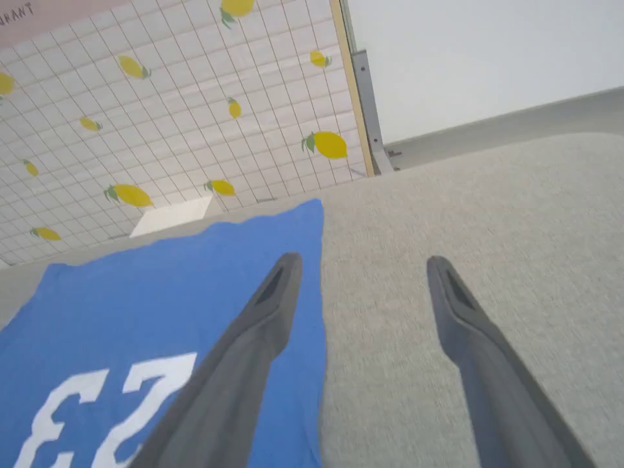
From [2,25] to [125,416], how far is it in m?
0.830

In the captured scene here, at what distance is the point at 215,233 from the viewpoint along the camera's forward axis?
374 mm

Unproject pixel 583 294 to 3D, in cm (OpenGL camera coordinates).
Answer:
(18.5, -4.2, -19.6)

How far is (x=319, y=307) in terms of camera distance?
0.818 ft

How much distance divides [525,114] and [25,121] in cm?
131.2

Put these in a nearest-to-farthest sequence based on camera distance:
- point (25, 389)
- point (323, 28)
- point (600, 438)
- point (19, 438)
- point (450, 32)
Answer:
point (600, 438) → point (19, 438) → point (25, 389) → point (323, 28) → point (450, 32)

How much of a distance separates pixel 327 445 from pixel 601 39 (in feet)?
3.786

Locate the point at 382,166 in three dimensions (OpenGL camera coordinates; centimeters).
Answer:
(19.7, 18.9, -87.7)

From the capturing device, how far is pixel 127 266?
37.7 centimetres

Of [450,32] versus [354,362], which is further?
[450,32]

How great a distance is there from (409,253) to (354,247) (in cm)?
5.1

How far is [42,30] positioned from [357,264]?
31.69 inches

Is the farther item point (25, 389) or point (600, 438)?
point (25, 389)

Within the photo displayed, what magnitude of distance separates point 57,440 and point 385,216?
0.308 metres

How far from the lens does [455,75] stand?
32.65 inches

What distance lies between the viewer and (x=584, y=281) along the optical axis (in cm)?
20.2

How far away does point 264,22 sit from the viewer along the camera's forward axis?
633mm

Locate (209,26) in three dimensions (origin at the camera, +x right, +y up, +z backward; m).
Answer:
(-0.200, 0.406, -0.643)

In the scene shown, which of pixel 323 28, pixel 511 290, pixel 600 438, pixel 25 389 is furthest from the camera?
pixel 323 28

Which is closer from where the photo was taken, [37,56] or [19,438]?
[19,438]

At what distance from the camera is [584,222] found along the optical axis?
0.240 meters

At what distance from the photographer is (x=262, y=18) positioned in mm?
629

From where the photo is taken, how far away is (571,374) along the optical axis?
0.543 feet
